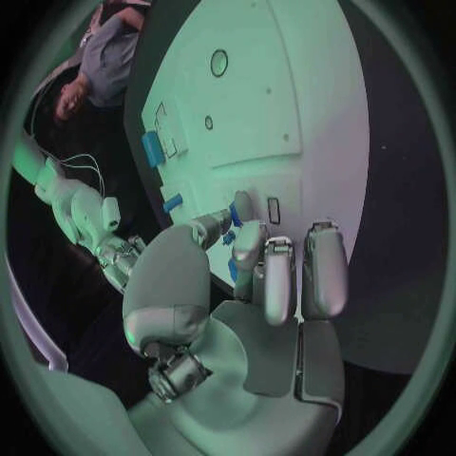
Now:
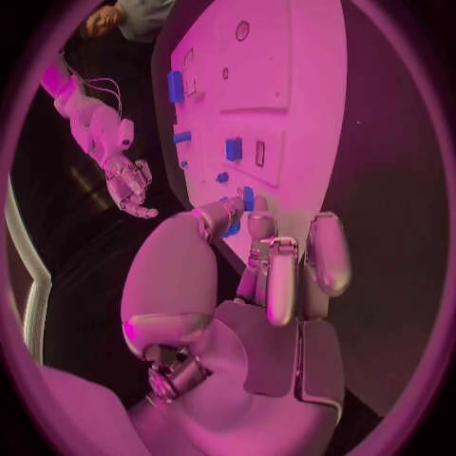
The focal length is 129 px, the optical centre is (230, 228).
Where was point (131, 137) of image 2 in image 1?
[118, 216]
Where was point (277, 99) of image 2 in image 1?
[287, 142]
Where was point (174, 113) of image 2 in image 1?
[159, 179]
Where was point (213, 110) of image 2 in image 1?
[202, 168]
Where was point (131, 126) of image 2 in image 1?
[115, 204]
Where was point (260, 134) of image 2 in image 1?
[271, 189]
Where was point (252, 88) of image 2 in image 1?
[249, 135]
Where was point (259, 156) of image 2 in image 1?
[273, 213]
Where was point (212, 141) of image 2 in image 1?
[208, 202]
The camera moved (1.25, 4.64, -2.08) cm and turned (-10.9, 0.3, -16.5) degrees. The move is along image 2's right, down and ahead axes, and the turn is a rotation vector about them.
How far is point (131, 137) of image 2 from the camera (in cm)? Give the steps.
In image 1: (118, 216)
Lens distortion: too large to triangulate
Estimated depth: about 21.9 cm
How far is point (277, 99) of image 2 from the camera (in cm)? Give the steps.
In image 1: (287, 142)
Lens distortion: too large to triangulate
Estimated depth: about 9.5 cm
